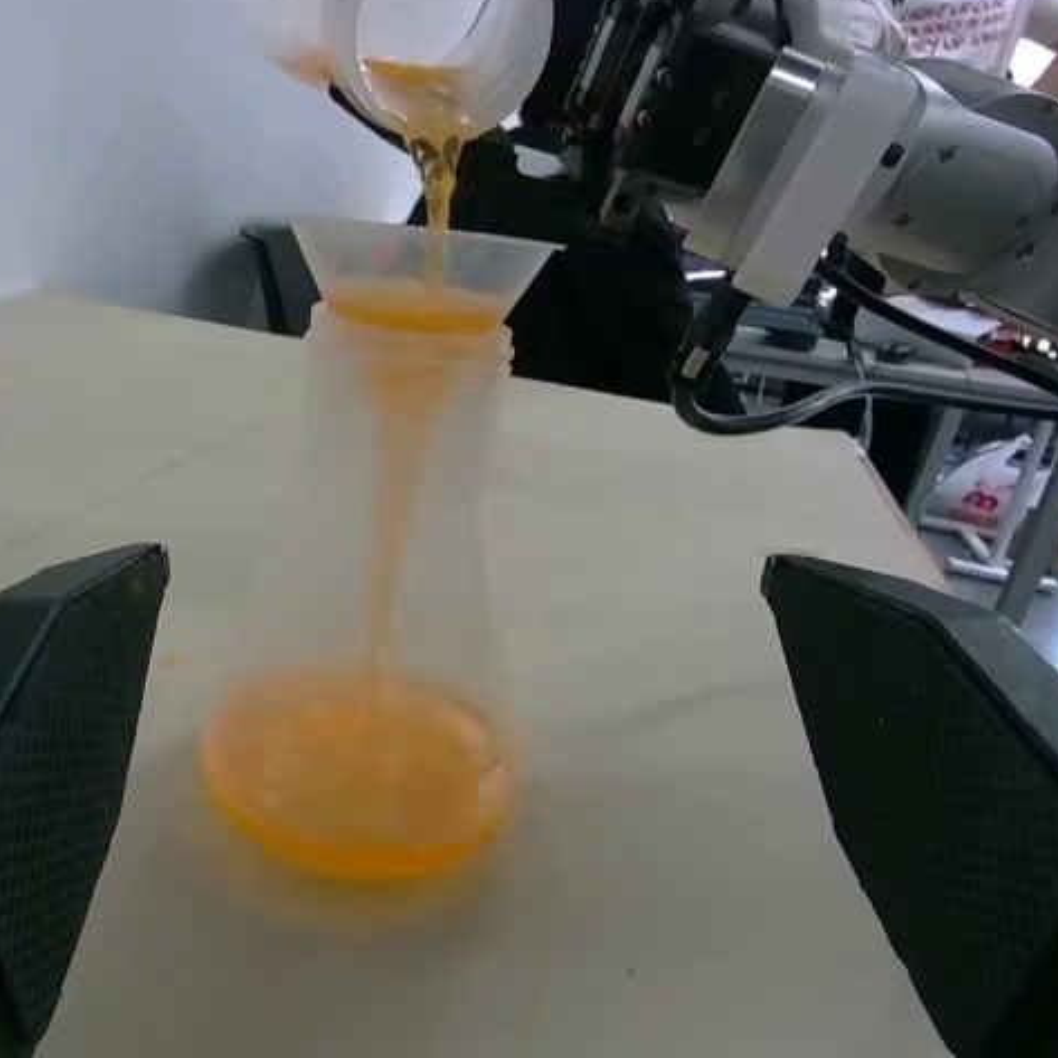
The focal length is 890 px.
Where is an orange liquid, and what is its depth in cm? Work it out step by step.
Position in the image: (314, 790)
Edges: (202, 749), (506, 803)
Apparent size = √((506 - 202)² + (803 - 749)²) = 309 px
Real size ≈ 8.6 cm
Distance = focal length · real size / apparent size = 890 · 8.6 / 309 = 24.8 cm
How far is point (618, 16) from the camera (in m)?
0.197
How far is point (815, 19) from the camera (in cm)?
19.3
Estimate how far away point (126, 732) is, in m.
0.087
